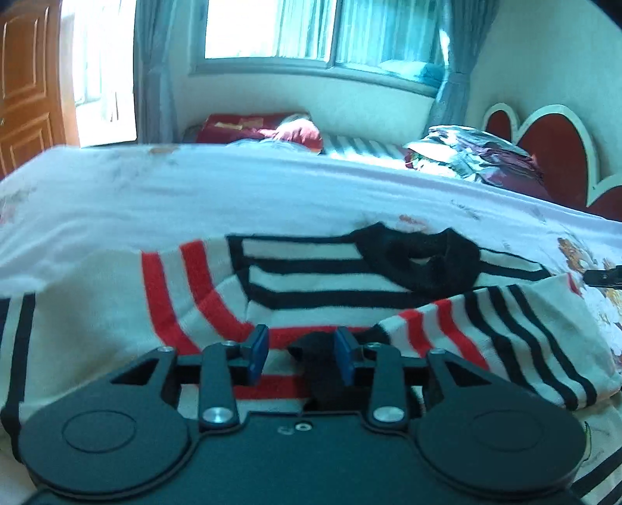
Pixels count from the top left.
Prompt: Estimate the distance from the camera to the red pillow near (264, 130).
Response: The z-distance from the camera to the red pillow near (264, 130) is 138.4 centimeters.

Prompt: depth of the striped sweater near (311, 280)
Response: In camera coordinates, the striped sweater near (311, 280) has a depth of 25.1 centimeters.

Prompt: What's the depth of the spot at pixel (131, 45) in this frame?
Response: The distance between the lens and the spot at pixel (131, 45) is 125.9 centimeters.

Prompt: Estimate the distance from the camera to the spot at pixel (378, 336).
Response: The spot at pixel (378, 336) is at a depth of 20.1 centimeters.

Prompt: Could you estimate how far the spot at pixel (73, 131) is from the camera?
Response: The spot at pixel (73, 131) has a depth from the camera of 165.1 centimeters.

